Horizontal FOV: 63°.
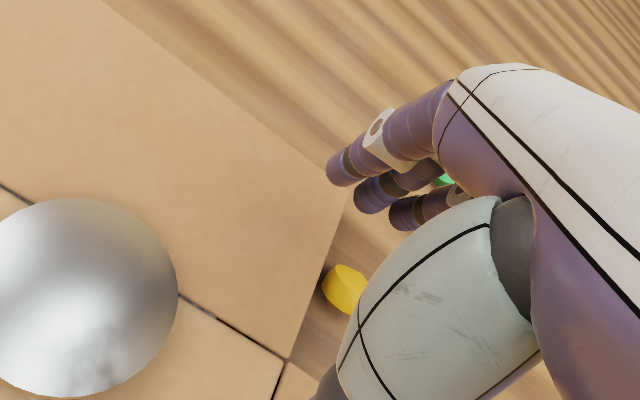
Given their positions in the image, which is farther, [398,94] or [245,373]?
[398,94]

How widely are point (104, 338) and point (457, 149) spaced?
127 mm

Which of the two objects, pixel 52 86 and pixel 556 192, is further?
pixel 52 86

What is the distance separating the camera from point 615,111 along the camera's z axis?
0.283ft

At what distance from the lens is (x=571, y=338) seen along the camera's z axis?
0.211ft

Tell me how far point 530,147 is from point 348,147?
108 millimetres

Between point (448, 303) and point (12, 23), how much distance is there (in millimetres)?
209

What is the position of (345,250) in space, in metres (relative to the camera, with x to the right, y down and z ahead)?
(0.014, 0.027, 0.283)

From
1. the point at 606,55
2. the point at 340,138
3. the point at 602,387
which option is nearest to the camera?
the point at 602,387

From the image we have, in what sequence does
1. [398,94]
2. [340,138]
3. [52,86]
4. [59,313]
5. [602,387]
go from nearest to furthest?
[602,387], [59,313], [52,86], [340,138], [398,94]

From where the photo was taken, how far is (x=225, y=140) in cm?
24.5

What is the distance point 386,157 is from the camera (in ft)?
0.550

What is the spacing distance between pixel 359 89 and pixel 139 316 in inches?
8.82

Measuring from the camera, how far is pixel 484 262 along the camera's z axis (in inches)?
3.11

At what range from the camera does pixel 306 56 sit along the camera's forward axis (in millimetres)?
331

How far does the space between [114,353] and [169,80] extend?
127mm

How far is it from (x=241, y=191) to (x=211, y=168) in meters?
0.017

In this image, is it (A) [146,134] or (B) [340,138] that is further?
(B) [340,138]

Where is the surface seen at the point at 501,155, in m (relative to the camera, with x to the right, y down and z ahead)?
(0.032, -0.008, 0.092)

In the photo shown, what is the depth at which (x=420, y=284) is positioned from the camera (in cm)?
8.4

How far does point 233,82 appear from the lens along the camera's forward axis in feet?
0.937

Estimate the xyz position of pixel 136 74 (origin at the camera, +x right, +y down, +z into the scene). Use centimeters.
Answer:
(-8.2, -5.6, 23.1)

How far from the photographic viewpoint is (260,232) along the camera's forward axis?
0.235 metres
